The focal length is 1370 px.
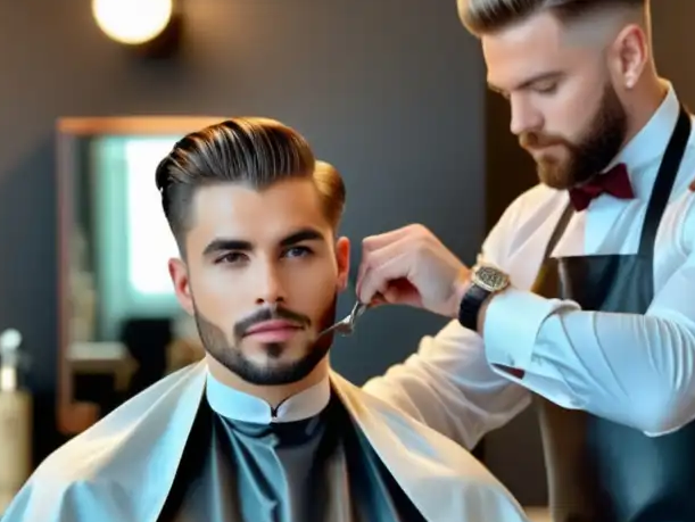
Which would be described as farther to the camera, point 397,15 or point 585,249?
point 397,15

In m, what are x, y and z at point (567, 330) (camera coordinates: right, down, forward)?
(0.28, 0.09, 1.73)

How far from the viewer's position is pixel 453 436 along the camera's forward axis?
6.76 ft

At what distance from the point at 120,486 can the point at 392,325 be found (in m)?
1.44

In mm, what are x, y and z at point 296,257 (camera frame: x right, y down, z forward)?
(-60, -4, 1608)

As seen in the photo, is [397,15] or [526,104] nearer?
[526,104]

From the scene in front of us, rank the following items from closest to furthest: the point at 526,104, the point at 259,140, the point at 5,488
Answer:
the point at 259,140 < the point at 526,104 < the point at 5,488

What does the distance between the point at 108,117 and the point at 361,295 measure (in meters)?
1.49

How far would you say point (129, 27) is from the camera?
3000mm

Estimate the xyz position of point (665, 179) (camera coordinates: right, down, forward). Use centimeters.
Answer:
(45, -11, 193)

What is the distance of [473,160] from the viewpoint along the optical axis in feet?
9.69

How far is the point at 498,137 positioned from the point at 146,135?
797mm

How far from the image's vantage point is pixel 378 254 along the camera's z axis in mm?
1769

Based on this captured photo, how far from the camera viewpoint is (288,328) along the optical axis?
159cm

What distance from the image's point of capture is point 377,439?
5.30ft

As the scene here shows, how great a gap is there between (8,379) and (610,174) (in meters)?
1.60

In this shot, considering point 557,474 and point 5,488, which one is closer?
point 557,474

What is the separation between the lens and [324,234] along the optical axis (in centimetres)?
163

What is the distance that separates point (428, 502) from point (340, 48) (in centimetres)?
165

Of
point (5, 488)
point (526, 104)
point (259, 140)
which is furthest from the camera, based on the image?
point (5, 488)

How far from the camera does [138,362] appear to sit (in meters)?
3.05

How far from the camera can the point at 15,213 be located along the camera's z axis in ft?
10.3

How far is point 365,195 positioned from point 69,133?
67 cm
